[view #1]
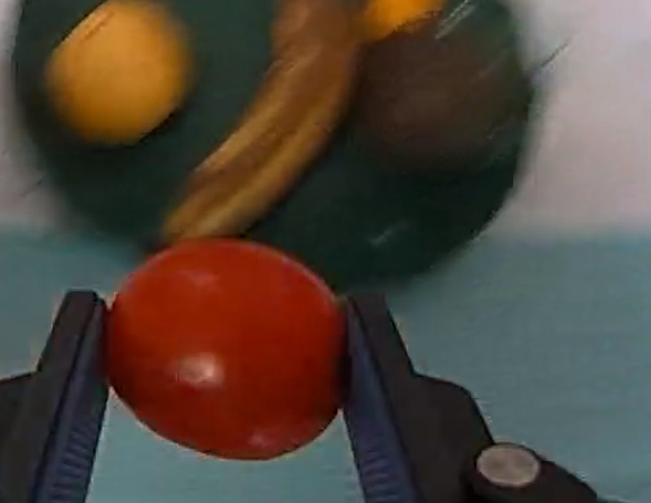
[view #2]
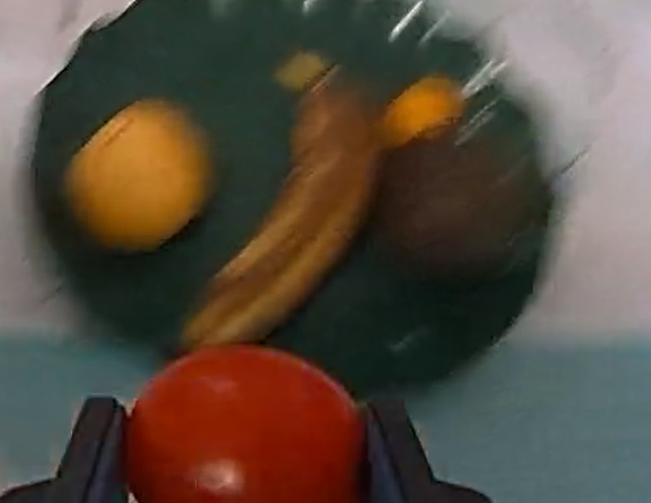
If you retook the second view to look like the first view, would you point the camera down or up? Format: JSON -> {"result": "down"}
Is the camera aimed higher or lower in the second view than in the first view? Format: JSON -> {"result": "higher"}
